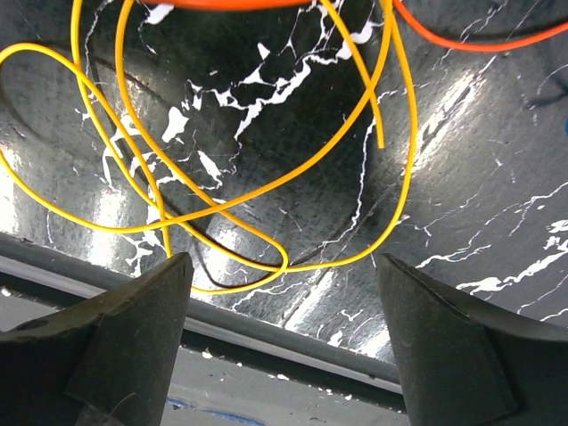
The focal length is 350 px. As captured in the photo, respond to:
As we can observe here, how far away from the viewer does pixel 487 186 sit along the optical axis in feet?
0.46

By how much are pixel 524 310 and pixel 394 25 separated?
160mm

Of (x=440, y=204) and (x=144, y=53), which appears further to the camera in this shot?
(x=440, y=204)

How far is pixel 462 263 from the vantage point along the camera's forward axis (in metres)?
0.16

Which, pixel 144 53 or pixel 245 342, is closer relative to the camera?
pixel 144 53

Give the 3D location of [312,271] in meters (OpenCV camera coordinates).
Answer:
(0.014, 0.028, 0.169)

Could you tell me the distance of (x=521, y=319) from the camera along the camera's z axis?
80 mm

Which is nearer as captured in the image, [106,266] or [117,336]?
[117,336]

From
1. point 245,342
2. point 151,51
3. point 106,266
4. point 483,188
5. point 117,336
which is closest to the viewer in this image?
point 117,336

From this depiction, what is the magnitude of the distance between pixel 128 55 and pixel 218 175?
0.05 m

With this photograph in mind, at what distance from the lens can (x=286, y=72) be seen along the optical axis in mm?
118

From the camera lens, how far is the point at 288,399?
234mm

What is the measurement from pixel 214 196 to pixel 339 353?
13.0 cm

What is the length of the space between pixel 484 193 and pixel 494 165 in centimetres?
1.3

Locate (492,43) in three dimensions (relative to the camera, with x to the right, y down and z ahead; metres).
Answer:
(0.066, -0.054, 0.110)

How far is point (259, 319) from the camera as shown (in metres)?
0.19

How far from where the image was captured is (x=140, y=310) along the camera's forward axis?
0.321ft

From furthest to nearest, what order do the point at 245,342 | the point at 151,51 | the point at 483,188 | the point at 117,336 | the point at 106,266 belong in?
1. the point at 245,342
2. the point at 106,266
3. the point at 483,188
4. the point at 151,51
5. the point at 117,336

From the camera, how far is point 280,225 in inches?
6.06

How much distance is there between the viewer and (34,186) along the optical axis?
14.8 centimetres

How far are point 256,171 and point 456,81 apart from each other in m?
0.08

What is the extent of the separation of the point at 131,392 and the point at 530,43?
15.6 cm

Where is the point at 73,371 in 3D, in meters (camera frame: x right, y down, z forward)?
(-0.041, 0.031, 0.068)
